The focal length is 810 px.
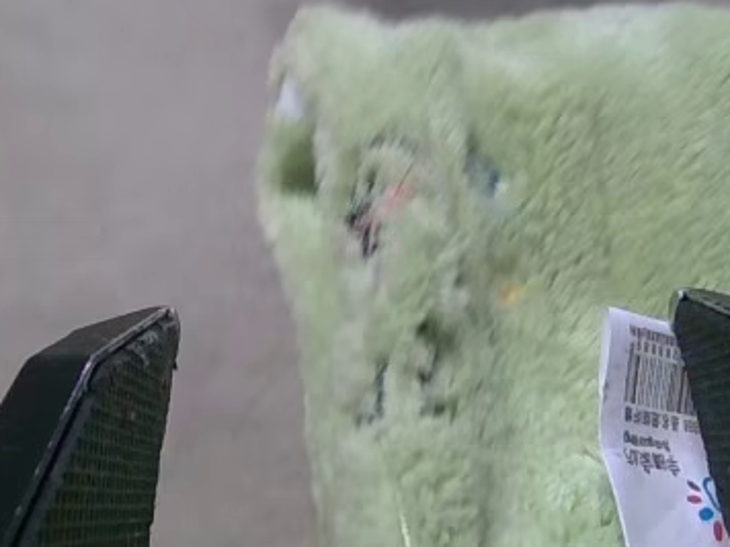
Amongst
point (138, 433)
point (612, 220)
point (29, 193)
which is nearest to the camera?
point (138, 433)

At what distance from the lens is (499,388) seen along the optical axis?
0.352ft

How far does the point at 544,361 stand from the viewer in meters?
0.111

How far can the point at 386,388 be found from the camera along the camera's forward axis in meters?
0.101

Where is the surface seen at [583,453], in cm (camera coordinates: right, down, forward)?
(2.8, 2.3, 10.4)

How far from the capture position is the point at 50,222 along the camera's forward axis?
0.570ft

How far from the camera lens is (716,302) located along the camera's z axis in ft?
0.307

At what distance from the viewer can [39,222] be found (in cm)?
17.4

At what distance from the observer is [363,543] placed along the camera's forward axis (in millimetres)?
93

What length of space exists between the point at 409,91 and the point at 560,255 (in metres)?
0.033

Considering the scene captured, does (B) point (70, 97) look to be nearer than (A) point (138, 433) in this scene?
No

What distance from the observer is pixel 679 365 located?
0.101m

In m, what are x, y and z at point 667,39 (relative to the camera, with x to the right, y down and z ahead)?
(0.052, -0.040, 0.140)

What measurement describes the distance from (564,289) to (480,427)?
26 mm

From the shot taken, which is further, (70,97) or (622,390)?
(70,97)

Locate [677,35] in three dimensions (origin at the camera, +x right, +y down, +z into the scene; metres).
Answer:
(0.054, -0.041, 0.141)

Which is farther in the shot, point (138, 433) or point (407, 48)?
point (407, 48)

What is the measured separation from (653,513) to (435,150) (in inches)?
2.20

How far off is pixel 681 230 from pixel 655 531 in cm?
5.1

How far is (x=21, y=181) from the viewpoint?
178mm

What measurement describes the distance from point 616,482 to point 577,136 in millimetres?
56

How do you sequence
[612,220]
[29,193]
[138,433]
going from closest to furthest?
[138,433], [612,220], [29,193]

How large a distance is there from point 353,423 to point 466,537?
0.063 feet
